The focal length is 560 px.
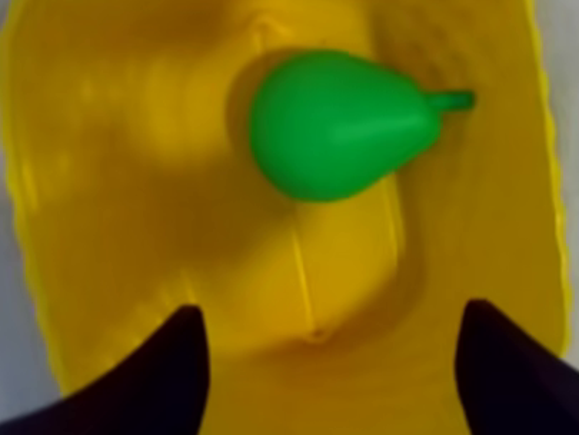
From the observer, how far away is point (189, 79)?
27.2cm

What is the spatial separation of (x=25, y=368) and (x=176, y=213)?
154 mm

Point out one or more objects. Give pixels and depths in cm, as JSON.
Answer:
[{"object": "pear", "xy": [339, 125], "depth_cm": 22.2}, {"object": "basket", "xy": [89, 160], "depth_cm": 22.8}]

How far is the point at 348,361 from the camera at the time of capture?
280 millimetres

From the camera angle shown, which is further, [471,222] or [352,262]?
[352,262]

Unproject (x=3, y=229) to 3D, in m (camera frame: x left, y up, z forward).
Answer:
(0.177, -0.007, 0.309)

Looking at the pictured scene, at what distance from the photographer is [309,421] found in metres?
0.24

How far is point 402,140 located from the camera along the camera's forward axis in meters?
0.23

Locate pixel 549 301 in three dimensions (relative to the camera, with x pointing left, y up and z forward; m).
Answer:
(-0.095, -0.031, 0.186)

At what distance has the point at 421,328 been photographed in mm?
274

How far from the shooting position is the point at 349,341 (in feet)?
0.95

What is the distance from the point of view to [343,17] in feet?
0.87

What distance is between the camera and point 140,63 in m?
0.25

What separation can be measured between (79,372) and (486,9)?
207mm

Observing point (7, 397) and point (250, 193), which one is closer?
point (250, 193)

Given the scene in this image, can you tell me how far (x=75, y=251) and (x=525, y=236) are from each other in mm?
177

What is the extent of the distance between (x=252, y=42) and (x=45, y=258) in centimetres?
14.7

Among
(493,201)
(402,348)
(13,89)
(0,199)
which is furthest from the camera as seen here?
(0,199)
